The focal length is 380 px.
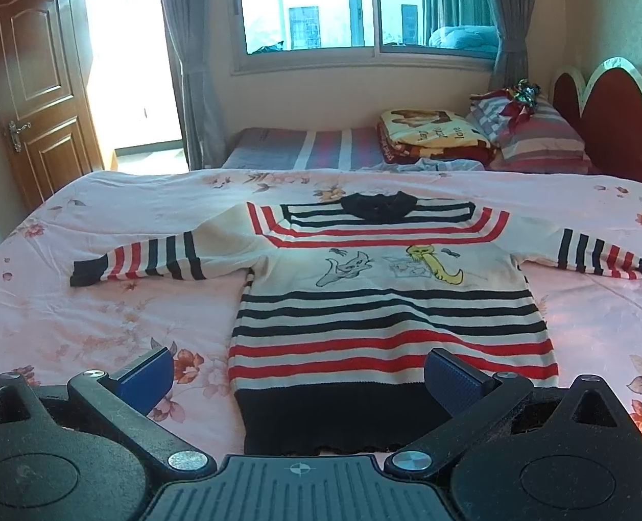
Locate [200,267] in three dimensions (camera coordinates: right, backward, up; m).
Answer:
(-0.196, -0.603, -0.012)

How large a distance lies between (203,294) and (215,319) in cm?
6.1

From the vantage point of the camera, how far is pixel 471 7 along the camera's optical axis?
2.673 meters

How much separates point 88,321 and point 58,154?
2176mm

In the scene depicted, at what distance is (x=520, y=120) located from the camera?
1495mm

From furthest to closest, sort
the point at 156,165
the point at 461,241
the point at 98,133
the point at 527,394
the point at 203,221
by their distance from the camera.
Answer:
the point at 156,165 > the point at 98,133 > the point at 203,221 > the point at 461,241 > the point at 527,394

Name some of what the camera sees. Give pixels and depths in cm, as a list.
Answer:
- bed [70, 314]: 52.3 cm
- small knitted sweater [381, 293]: 54.0 cm

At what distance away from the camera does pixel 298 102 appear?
216.2 cm

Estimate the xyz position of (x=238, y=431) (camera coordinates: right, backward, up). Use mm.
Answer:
(-87, -379, -187)

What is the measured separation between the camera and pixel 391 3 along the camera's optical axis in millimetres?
2622

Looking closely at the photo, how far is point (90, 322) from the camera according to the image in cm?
51.0

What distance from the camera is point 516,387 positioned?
89 mm

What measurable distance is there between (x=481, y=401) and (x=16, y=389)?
0.387 ft

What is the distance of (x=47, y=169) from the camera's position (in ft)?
6.328

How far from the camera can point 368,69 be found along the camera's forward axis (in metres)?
2.031

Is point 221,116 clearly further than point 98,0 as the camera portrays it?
No

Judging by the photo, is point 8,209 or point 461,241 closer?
point 461,241

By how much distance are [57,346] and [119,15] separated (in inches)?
150.33
